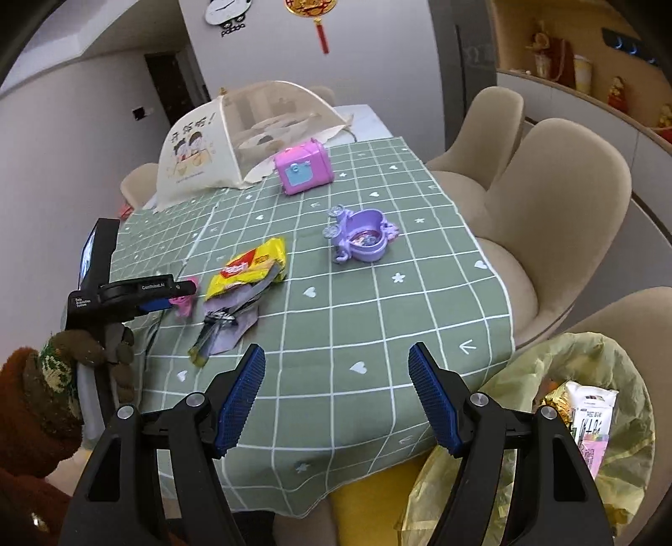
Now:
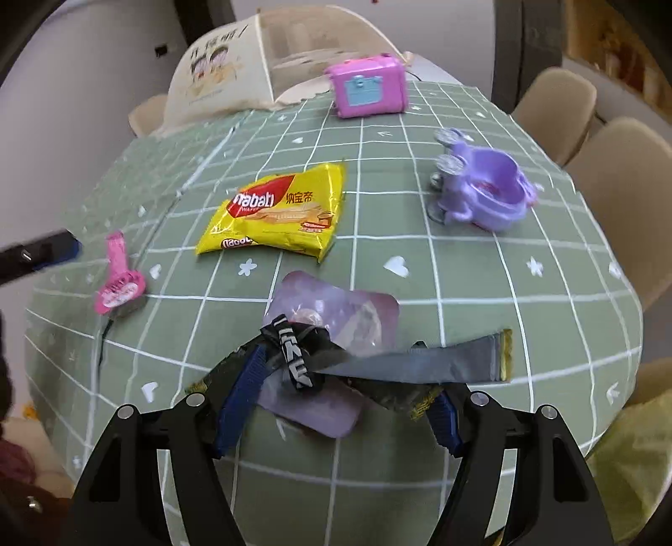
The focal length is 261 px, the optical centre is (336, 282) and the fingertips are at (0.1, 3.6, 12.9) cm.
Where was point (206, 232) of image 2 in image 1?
[210, 287]
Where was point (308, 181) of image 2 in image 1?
[265, 249]
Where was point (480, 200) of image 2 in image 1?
[352, 247]
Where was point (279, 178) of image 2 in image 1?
[248, 252]
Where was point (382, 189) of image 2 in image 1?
[308, 248]
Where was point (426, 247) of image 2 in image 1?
[327, 279]
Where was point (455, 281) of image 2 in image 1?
[342, 295]
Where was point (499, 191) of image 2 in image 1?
[379, 234]
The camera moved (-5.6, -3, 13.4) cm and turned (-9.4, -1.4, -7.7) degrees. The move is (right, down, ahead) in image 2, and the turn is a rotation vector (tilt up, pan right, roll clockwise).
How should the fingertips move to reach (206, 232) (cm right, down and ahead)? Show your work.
Match in image 1: (210, 287)
Lens distortion: too large to triangulate
Estimated depth ~ 17.9 cm
Right of the camera ~ -10.0 cm
Down from the camera ~ -3.8 cm
Offset = (right, down, depth) - fingertips = (-10.0, -3.8, 17.9) - (0.1, 3.6, 12.9) = (-10.1, -7.4, 5.0) cm
If I closed now, would that point be between the fingertips? no
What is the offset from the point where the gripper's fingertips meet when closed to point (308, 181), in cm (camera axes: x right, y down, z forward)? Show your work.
Match in image 1: (265, 249)
Lens distortion: too large to triangulate
Estimated depth ~ 17.6 cm
Right of the camera ~ -2.0 cm
Down from the camera ~ -7.3 cm
Offset = (right, down, depth) - fingertips = (-2.0, -7.3, 17.6) - (0.1, 3.6, 12.9) = (-2.1, -10.9, 4.7) cm
If I closed now, would that point be between the fingertips? no
